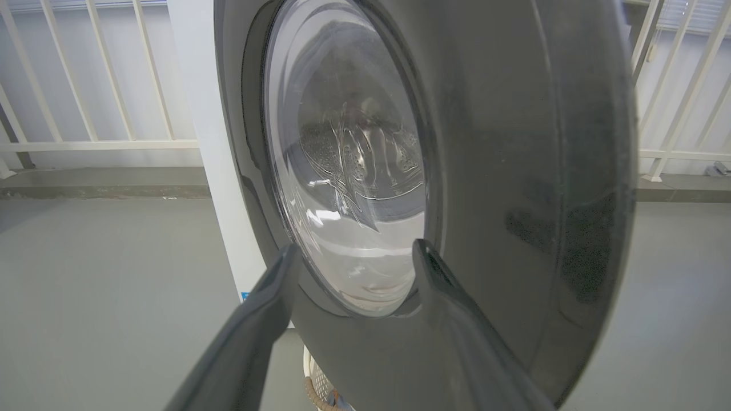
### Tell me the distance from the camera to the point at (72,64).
Around 42.5 inches.

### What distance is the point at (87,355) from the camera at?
Around 22.5 inches.

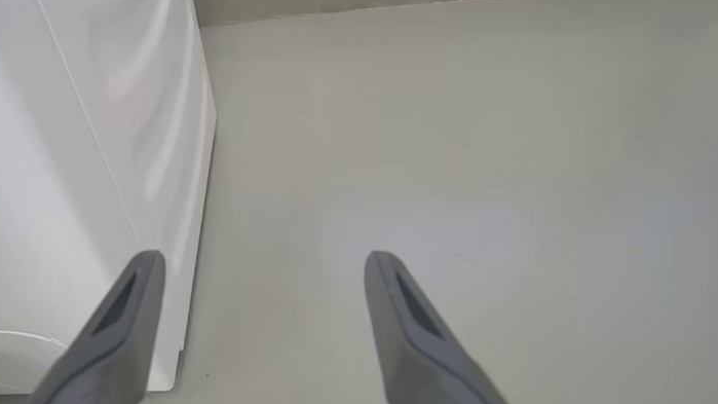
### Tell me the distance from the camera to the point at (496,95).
Around 29.0 inches.

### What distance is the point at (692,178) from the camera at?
Around 24.6 inches.

